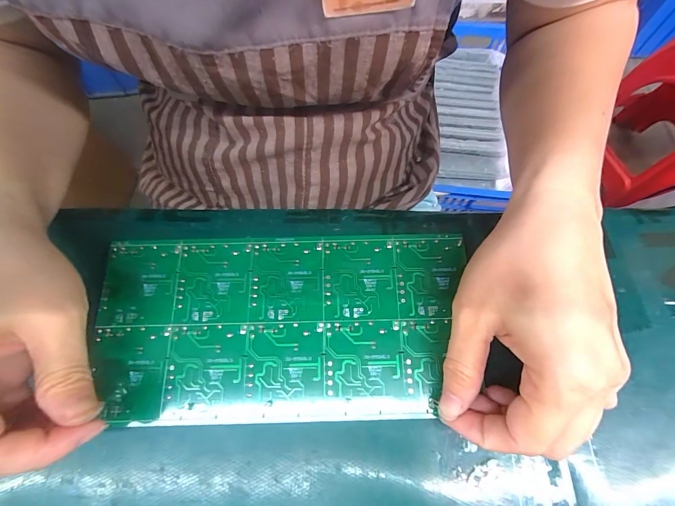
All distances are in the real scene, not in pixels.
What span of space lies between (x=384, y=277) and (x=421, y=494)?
0.12 meters

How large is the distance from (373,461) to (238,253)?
0.470 feet

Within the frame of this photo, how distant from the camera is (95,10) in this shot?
0.16 metres

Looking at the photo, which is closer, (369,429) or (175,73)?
(369,429)

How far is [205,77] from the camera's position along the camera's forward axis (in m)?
0.20

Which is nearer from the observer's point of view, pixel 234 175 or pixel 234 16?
pixel 234 16

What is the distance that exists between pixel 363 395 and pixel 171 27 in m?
0.22

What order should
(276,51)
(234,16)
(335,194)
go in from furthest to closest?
(335,194) → (276,51) → (234,16)

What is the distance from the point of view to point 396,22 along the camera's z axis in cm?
17.0

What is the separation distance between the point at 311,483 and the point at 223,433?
0.180 ft

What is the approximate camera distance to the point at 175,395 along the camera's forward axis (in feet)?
0.57

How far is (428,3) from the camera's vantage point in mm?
163

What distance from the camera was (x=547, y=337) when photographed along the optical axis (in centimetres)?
12.2

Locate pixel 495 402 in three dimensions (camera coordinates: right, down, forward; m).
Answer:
(0.084, 0.079, 0.163)

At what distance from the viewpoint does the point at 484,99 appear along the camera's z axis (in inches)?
35.41

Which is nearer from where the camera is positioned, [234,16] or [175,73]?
[234,16]

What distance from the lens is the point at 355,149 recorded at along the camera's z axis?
0.930 feet

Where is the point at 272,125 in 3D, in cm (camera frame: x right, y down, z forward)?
(-5.5, -10.7, 25.8)

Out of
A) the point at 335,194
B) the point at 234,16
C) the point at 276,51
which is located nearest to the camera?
the point at 234,16

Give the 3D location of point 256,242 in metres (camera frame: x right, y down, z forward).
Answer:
(-0.053, -0.007, 0.200)

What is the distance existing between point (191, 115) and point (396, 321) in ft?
0.84

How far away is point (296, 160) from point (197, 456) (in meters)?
0.23

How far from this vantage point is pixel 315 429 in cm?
17.2
